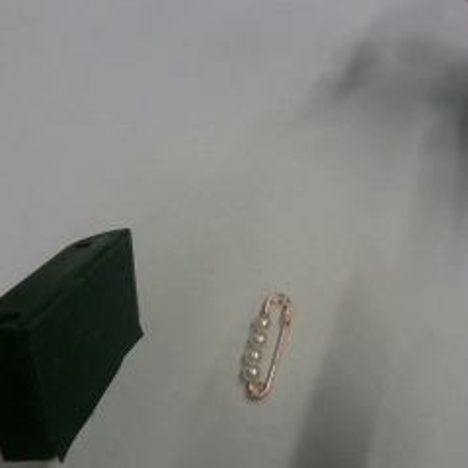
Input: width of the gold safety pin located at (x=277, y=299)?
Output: Around 12 mm.
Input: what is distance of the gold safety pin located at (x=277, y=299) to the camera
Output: Around 156 mm.
